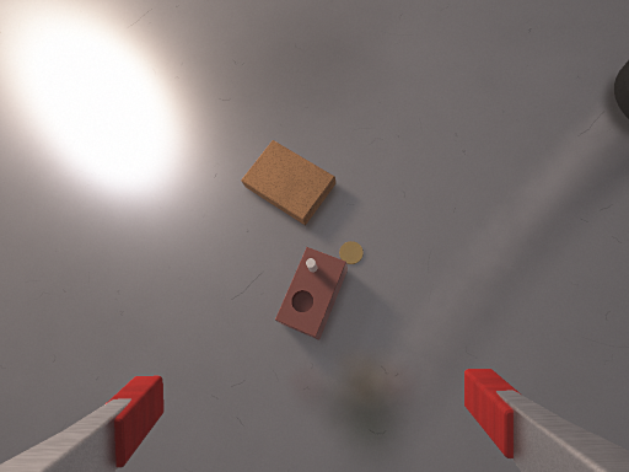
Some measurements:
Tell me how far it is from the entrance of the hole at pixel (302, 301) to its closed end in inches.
approx. 0.3 in

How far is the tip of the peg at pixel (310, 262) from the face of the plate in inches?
approx. 0.6 in

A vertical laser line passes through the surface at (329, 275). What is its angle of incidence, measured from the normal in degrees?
approx. 0 deg

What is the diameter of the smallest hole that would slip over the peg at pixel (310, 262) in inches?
approx. 0.3 in

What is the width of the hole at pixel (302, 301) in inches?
approx. 0.7 in

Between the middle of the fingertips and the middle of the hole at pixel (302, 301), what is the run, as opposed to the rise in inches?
approx. 2.6 in

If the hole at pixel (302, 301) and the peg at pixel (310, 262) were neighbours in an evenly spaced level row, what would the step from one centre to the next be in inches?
approx. 1.1 in

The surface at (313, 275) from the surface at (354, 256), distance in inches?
approx. 1.9 in

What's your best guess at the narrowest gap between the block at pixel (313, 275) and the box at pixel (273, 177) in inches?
approx. 1.1 in

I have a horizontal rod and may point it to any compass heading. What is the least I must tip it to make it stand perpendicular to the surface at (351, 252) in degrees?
approx. 90 deg

